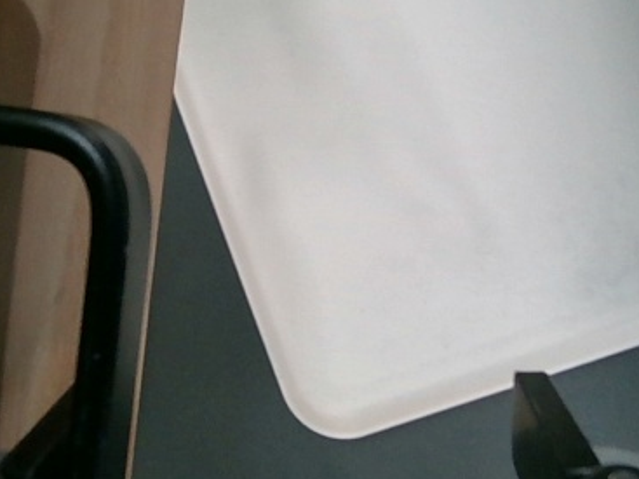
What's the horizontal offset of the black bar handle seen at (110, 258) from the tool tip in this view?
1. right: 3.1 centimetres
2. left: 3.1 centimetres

2.

